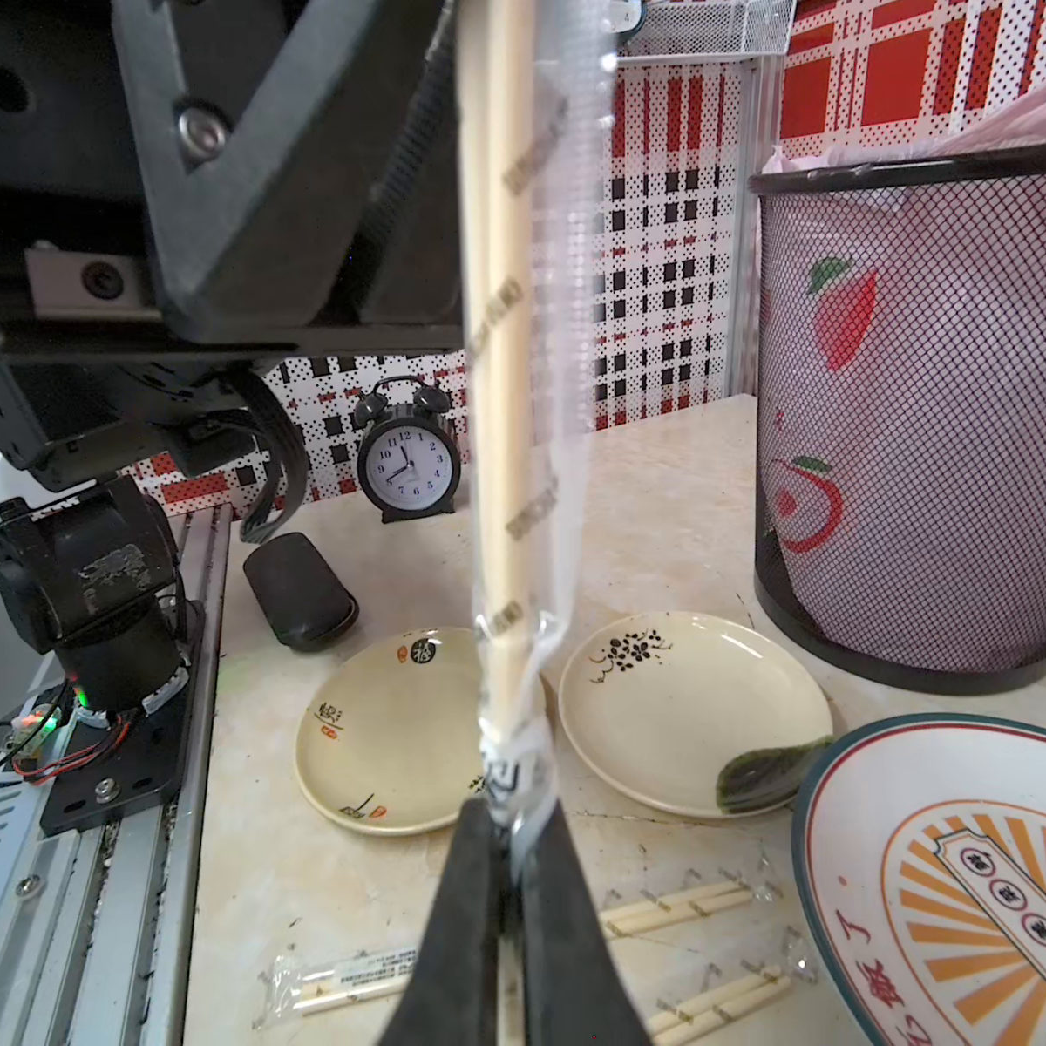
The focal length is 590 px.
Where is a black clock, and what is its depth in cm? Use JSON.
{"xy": [408, 451], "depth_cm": 59.5}
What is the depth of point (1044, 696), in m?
0.353
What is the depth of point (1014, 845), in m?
0.272
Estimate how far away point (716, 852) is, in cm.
28.7
